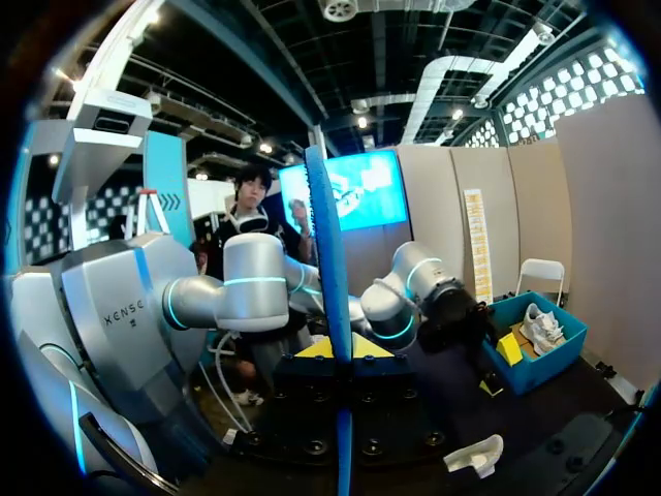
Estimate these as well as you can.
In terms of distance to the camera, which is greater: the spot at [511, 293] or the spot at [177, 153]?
the spot at [511, 293]
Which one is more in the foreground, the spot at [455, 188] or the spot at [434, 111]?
the spot at [455, 188]
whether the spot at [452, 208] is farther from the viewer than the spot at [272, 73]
no
